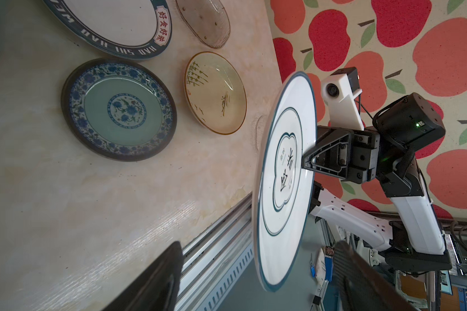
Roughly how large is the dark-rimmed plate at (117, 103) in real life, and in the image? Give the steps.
Real size ≈ 14.7 cm
Opposite edges: (87, 146), (150, 71)
Size in pixels = √((150 − 87)² + (146 − 71)²) = 98 px
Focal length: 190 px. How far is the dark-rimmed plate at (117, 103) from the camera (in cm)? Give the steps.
Depth = focal length × real size / size in pixels = 190 × 14.7 / 98 = 28.5 cm
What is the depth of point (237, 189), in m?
0.48
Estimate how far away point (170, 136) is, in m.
0.34
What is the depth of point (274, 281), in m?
0.16
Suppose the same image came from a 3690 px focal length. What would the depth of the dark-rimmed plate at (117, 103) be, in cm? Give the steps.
Depth = focal length × real size / size in pixels = 3690 × 14.7 / 98 = 553.5 cm
